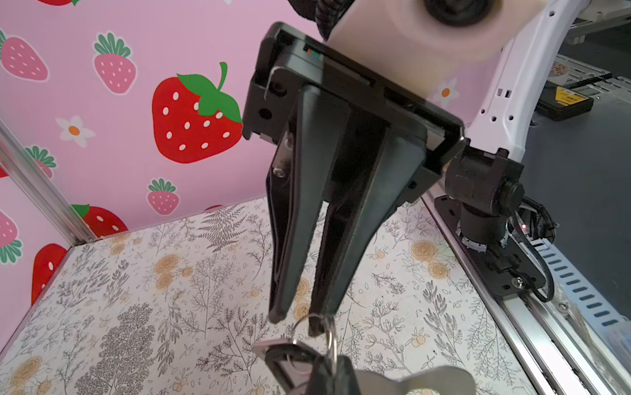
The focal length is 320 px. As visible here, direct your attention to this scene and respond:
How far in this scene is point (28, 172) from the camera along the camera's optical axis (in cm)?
65.9

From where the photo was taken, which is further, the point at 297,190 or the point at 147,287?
the point at 147,287

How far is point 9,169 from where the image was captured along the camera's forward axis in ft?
2.112

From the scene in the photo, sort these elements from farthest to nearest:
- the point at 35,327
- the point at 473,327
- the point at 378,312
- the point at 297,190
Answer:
the point at 35,327
the point at 378,312
the point at 473,327
the point at 297,190

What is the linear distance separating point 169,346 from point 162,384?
5.0 cm

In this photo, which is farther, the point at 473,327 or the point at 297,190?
the point at 473,327

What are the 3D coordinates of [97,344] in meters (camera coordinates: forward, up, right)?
(0.509, -0.205, -0.324)

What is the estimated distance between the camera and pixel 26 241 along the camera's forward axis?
65.3 centimetres

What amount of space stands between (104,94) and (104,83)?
0.021 metres

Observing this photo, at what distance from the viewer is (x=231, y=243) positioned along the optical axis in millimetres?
610

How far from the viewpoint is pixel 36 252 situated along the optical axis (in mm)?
667

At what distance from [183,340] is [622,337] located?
0.540m

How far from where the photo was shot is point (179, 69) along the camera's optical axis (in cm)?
59.4

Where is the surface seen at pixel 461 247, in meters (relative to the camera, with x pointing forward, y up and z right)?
(0.481, -0.072, 0.224)

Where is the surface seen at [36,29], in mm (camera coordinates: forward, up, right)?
(543, 257, -449)

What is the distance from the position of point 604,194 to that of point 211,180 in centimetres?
73.1

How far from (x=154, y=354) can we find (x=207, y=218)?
0.266m

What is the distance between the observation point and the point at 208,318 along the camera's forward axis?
1.629 ft

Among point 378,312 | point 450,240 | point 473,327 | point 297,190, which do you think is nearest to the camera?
point 297,190

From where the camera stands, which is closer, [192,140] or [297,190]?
[297,190]

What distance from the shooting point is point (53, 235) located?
714mm

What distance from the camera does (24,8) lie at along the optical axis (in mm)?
527

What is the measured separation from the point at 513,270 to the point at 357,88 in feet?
1.314
